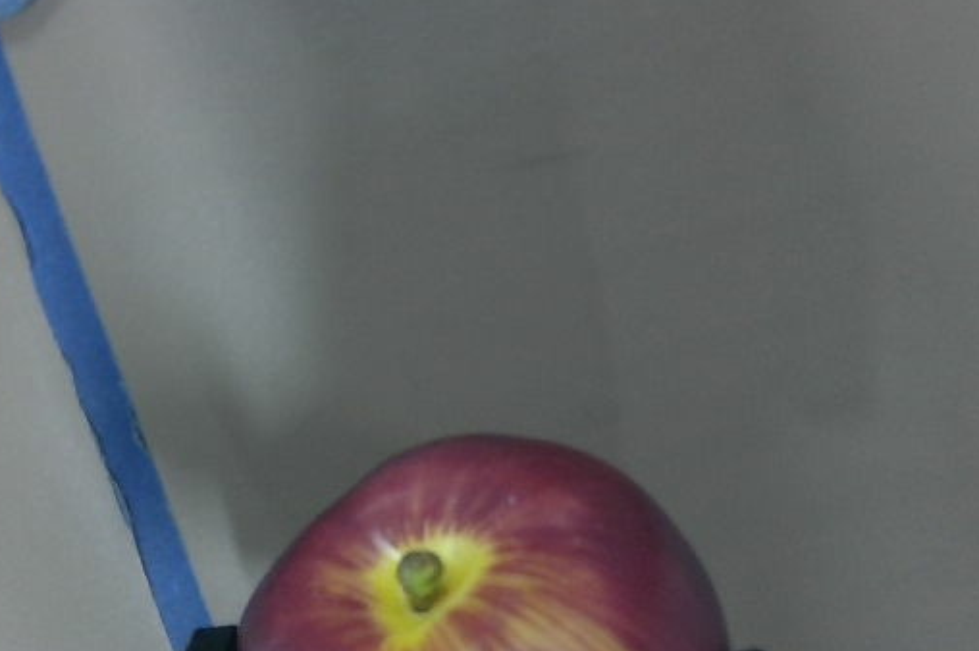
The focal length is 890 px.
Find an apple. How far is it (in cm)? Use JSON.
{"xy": [494, 619], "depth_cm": 11.9}
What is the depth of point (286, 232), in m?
0.166
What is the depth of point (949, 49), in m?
0.158
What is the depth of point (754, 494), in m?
0.173
